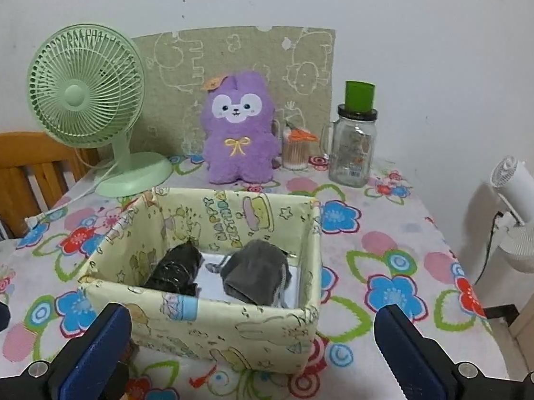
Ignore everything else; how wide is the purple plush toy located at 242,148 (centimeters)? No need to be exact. 12
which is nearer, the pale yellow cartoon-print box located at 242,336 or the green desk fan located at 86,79 pale yellow cartoon-print box
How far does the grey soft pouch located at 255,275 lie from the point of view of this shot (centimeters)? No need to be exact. 28
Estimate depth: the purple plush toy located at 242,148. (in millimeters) 498
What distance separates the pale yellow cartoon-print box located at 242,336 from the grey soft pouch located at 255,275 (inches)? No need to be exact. 3
